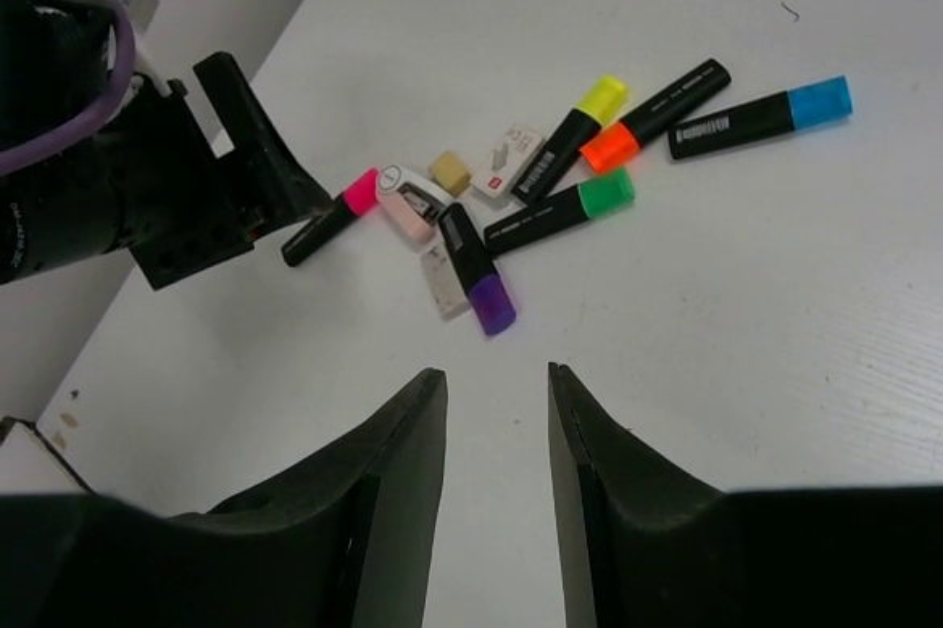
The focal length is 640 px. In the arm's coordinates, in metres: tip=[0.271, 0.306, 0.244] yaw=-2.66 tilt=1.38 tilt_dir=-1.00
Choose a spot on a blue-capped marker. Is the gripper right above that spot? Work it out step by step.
Blue-capped marker: pixel (818, 103)
Spot straight below the gripper: (692, 515)
Offset right in the picture: about 0.106 m
Offset up in the picture: about 0.214 m
Picture right, in the arm's axes = (cos(yaw), sin(yaw)) = (cos(-2.66), sin(-2.66)) = (-0.886, -0.463)
Picture up, in the arm's axes = (-sin(yaw), cos(yaw)) = (0.463, -0.886)
Move = offset right * picture right + offset up * picture up = 0.106 * (-0.886, -0.463) + 0.214 * (0.463, -0.886) = (0.005, -0.239) m
New position = tip + move = (0.271, 0.306) + (0.005, -0.239) = (0.276, 0.067) m
Length of the move = sqrt(0.005^2 + (-0.239)^2) = 0.239 m
Lined up (within 0.02 m)? 0.239 >= 0.02, so no
